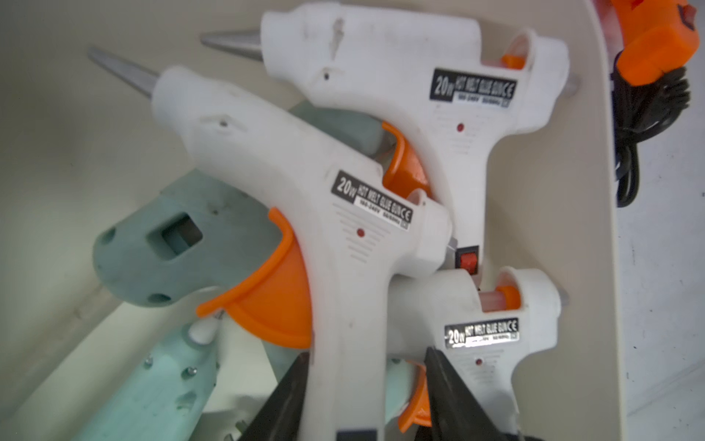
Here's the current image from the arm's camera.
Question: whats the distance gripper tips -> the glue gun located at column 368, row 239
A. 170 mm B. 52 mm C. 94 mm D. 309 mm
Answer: B

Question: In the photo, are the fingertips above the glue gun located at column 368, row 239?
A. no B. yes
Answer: A

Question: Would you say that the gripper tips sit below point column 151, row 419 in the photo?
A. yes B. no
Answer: B

